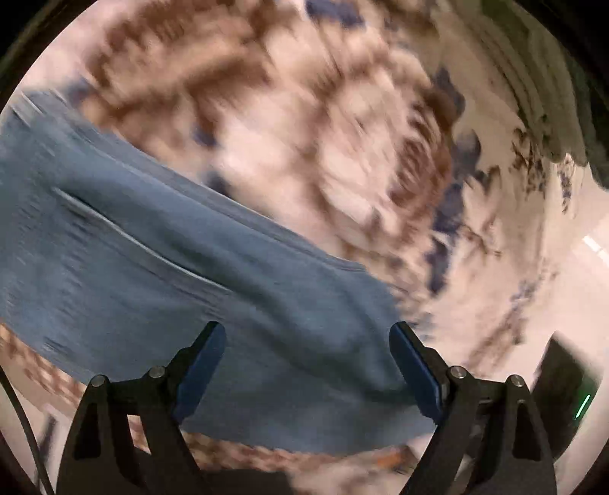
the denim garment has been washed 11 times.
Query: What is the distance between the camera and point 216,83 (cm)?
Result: Somewhere near 11.3 centimeters.
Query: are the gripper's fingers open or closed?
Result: the gripper's fingers are open, with a gap between them.
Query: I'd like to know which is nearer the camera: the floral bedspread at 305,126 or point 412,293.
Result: Going with the floral bedspread at 305,126.
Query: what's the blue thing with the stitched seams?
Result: a denim garment
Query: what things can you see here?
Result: a blue denim garment, floral fabric, some checked material, greyish-green fabric in the top right corner and two black gripper fingers.
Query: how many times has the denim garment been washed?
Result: it's been washed 11 times.
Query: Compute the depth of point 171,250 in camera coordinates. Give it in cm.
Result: Roughly 14.1 centimeters.
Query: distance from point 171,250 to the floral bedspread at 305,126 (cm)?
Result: I get 12.6 centimeters.
